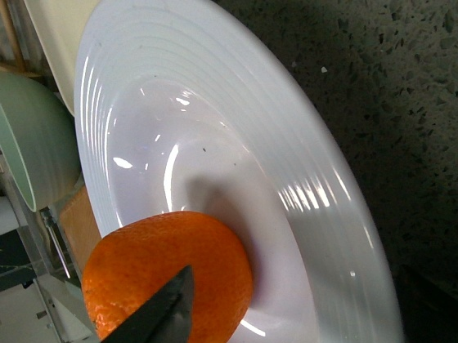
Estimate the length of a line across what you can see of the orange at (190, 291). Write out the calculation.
True size ≈ 7.1 cm
Edges: (92, 251), (244, 314)
Apparent size = √((244 − 92)² + (314 − 251)²) = 165 px
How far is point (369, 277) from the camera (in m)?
0.073
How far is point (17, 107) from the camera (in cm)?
26.4
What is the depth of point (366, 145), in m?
0.097
